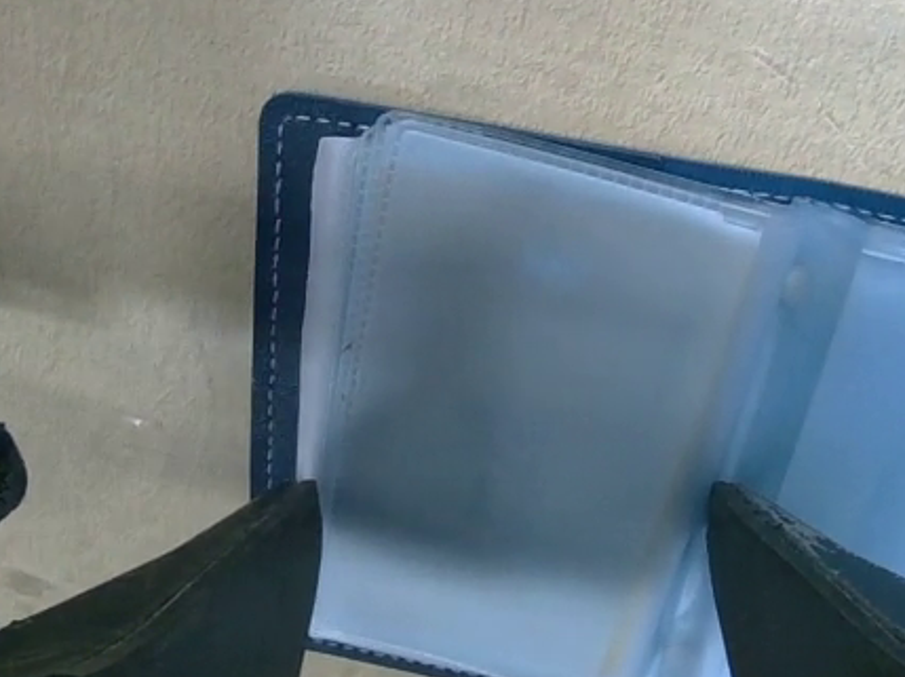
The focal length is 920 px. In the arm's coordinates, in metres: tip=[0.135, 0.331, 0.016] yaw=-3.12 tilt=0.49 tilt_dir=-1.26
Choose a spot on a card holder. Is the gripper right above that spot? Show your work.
Card holder: at (591, 332)
Spot straight below the gripper: (518, 502)
Error right in the image ≈ 0.011 m
Error up in the image ≈ 0.031 m
Image right, in the arm's axes = (cos(yaw), sin(yaw)) = (cos(-3.12), sin(-3.12)) = (-1.000, -0.022)
Image up, in the arm's axes = (-sin(yaw), cos(yaw)) = (0.022, -1.000)
Move = error right × image right + error up × image up = 0.011 × (-1.000, -0.022) + 0.031 × (0.022, -1.000) = (-0.010, -0.031) m
Goal = tip + move = (0.135, 0.331) + (-0.010, -0.031) = (0.125, 0.300) m
Distance to move = √((-0.010)² + (-0.031)²) = 0.033 m
Lined up (within 0.02 m)? 0.033 ≥ 0.02, so no
